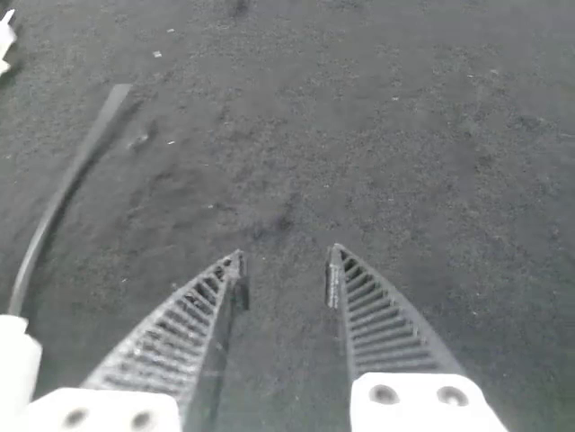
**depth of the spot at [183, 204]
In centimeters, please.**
roughly 20.2 centimeters

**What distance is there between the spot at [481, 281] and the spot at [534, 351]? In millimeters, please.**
roughly 34 millimeters

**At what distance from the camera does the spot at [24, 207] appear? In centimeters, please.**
roughly 20.3 centimeters

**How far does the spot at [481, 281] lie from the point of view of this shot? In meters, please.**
roughly 0.182 meters

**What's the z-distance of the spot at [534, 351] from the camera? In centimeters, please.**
roughly 16.9 centimeters

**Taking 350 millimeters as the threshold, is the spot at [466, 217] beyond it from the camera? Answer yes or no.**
no

